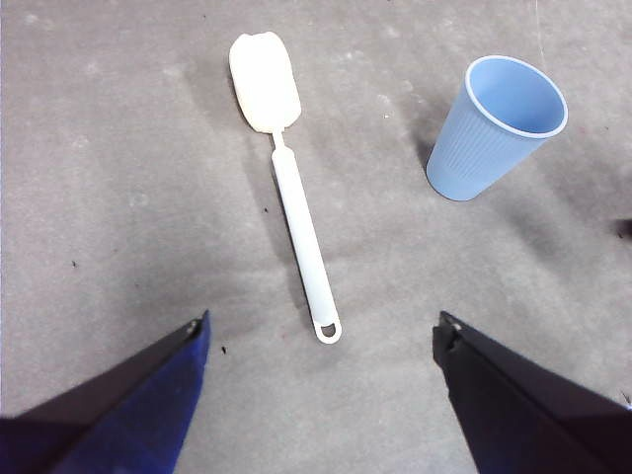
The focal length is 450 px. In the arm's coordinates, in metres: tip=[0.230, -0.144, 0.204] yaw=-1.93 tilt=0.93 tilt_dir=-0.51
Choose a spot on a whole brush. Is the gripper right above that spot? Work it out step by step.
Whole brush: pixel (286, 168)
Going straight down, the gripper lands at: (267, 433)
Gap right in the image ≈ 0.001 m
Gap up in the image ≈ 0.198 m
Image right, in the arm's axes = (cos(yaw), sin(yaw)) = (cos(-1.93), sin(-1.93)) = (-0.352, -0.936)
Image up, in the arm's axes = (-sin(yaw), cos(yaw)) = (0.936, -0.352)
Move = gap right × image right + gap up × image up = 0.001 × (-0.352, -0.936) + 0.198 × (0.936, -0.352) = (0.185, -0.071) m
Target = tip + move = (0.230, -0.144) + (0.185, -0.071) = (0.415, -0.215) m
Distance to move = √(0.185² + (-0.071)²) = 0.198 m
Lined up (within 0.02 m)? 0.198 ≥ 0.02, so no
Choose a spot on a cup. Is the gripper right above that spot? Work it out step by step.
Cup: pixel (494, 133)
Going straight down, the gripper lands at: (267, 433)
Gap right in the image ≈ 0.143 m
Gap up in the image ≈ 0.188 m
Image right, in the arm's axes = (cos(yaw), sin(yaw)) = (cos(-1.93), sin(-1.93)) = (-0.352, -0.936)
Image up, in the arm's axes = (-sin(yaw), cos(yaw)) = (0.936, -0.352)
Move = gap right × image right + gap up × image up = 0.143 × (-0.352, -0.936) + 0.188 × (0.936, -0.352) = (0.126, -0.200) m
Target = tip + move = (0.230, -0.144) + (0.126, -0.200) = (0.356, -0.344) m
Distance to move = √(0.126² + (-0.200)²) = 0.236 m
Lined up (within 0.02 m)? 0.236 ≥ 0.02, so no
